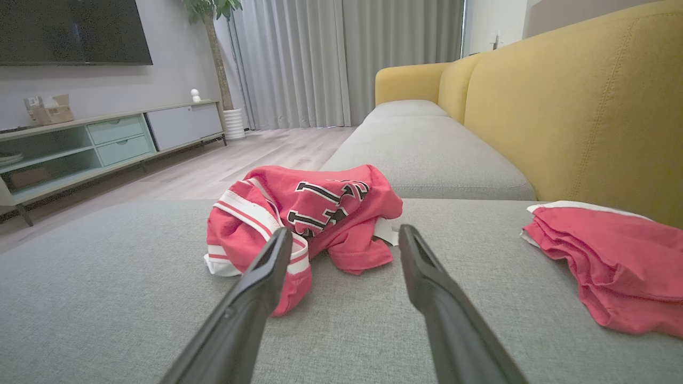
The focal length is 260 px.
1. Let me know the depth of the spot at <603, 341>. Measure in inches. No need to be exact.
7
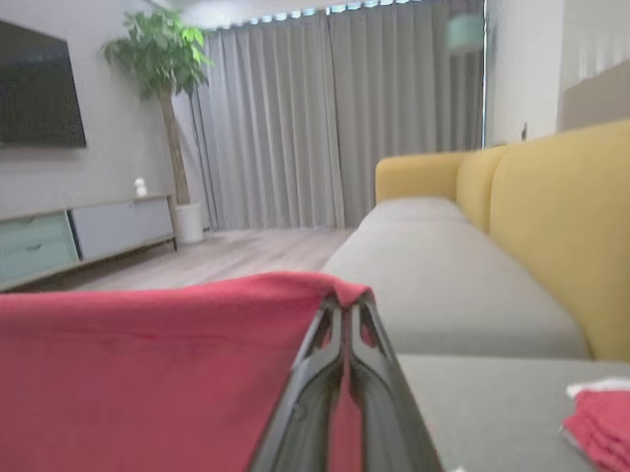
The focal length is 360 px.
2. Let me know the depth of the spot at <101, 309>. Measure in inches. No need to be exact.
5
